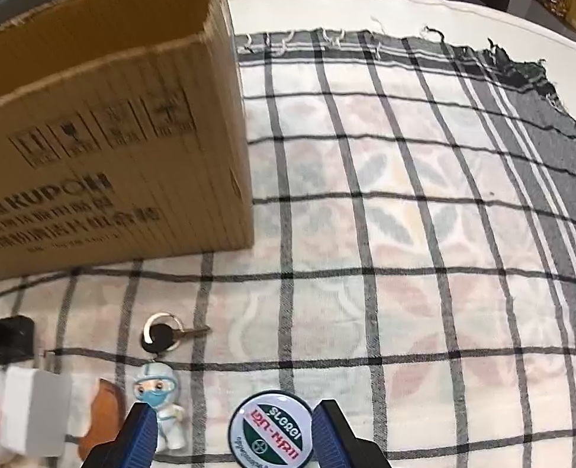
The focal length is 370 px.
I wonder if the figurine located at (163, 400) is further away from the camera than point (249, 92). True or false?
False.
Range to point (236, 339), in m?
Approximately 0.212 metres.
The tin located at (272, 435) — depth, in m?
Approximately 0.167 metres.
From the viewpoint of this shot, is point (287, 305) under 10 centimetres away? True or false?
False.
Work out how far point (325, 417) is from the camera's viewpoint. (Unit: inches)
Approximately 3.9 inches.
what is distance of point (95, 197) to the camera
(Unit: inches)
Approximately 6.6 inches.
